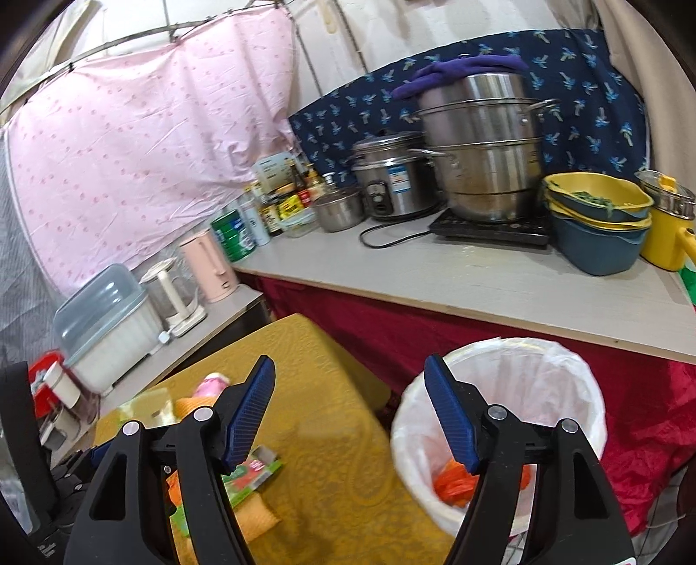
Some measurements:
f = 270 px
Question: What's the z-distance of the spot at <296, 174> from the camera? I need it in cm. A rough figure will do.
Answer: That's 111 centimetres.

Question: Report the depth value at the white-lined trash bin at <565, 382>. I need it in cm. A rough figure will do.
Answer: Somewhere near 25 centimetres.

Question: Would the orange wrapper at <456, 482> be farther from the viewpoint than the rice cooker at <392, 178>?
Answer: No.

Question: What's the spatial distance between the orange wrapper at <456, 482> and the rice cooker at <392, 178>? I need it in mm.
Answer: They're about 713 millimetres apart.

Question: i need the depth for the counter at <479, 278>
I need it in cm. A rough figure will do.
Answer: It's 44 centimetres away.

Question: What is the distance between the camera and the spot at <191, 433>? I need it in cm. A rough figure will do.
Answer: Roughly 6 centimetres.

